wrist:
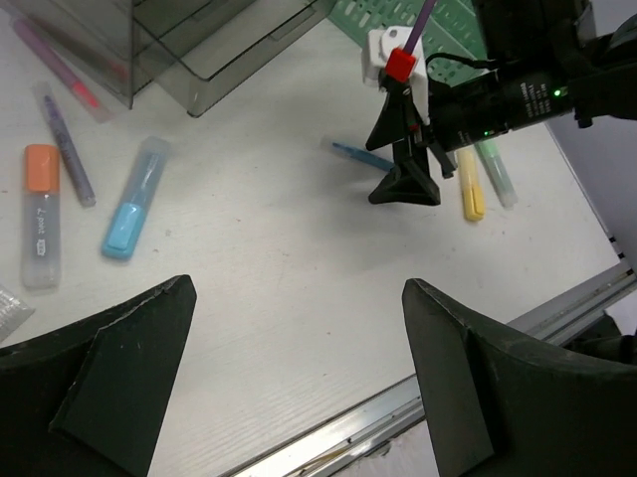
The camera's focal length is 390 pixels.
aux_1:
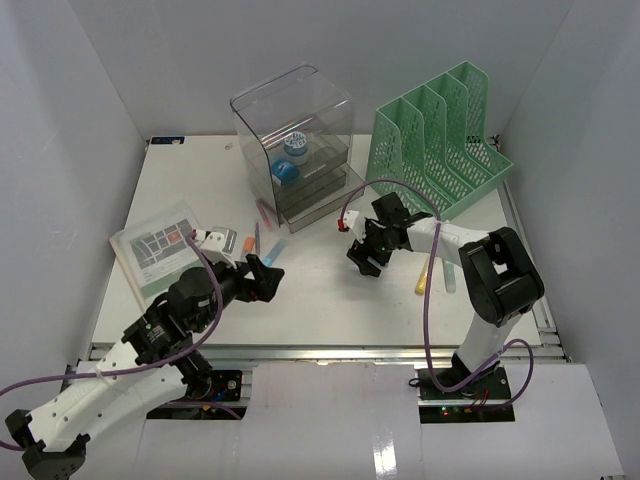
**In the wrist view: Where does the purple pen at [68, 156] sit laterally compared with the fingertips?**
Just about 0.201 metres to the left.

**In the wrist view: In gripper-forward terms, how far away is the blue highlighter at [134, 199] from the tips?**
About 0.156 metres, forward only.

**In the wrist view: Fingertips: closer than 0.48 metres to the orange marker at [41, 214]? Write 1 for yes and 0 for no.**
1

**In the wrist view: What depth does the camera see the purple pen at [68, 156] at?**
The camera is 0.327 metres from the purple pen at [68, 156].

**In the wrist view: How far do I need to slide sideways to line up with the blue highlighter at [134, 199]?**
Something like 0.146 metres to the left.

